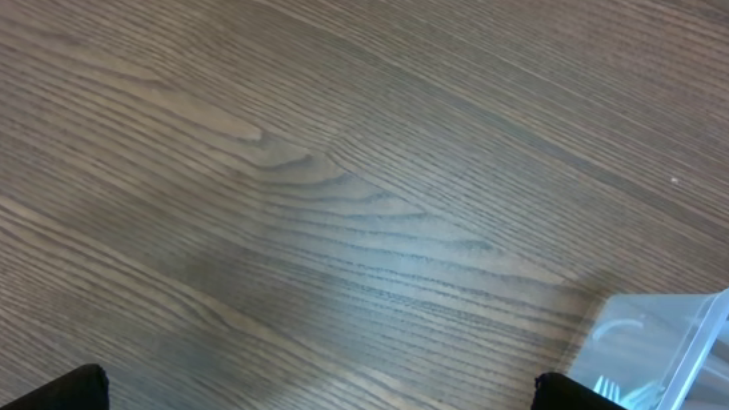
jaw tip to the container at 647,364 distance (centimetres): 25
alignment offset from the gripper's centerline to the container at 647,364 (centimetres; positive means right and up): [19, -11]
